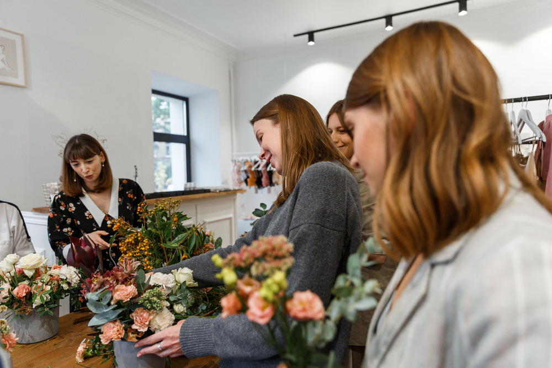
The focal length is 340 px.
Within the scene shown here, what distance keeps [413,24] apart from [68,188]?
2.27 m

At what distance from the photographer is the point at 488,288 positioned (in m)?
0.40

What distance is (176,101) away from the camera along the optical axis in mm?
5746

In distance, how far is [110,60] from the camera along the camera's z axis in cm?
377

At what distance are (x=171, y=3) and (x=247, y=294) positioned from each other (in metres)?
4.45

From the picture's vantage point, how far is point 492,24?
4285 millimetres

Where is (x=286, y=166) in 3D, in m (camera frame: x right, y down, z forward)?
(0.03, -0.05, 1.03)

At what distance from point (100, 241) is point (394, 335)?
1.78 m

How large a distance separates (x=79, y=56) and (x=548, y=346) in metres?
4.13

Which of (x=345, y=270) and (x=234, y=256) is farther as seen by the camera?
(x=345, y=270)

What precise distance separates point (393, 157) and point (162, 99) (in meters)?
5.57

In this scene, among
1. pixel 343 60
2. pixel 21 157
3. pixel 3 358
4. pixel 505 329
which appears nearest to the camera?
pixel 505 329

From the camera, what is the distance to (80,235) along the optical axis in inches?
84.5

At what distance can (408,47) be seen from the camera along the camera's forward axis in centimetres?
49

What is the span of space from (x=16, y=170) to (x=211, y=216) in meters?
1.99

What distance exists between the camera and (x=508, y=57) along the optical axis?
4.20 meters

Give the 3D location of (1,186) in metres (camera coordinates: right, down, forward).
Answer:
(-2.33, 0.02, 2.85)

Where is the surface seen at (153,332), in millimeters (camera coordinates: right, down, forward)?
(-323, 392, 882)

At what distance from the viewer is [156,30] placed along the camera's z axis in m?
4.37

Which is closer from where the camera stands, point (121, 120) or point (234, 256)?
point (234, 256)

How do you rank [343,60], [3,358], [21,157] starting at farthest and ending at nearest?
1. [343,60]
2. [21,157]
3. [3,358]

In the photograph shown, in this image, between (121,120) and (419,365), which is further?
(121,120)

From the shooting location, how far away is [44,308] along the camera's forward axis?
110 centimetres
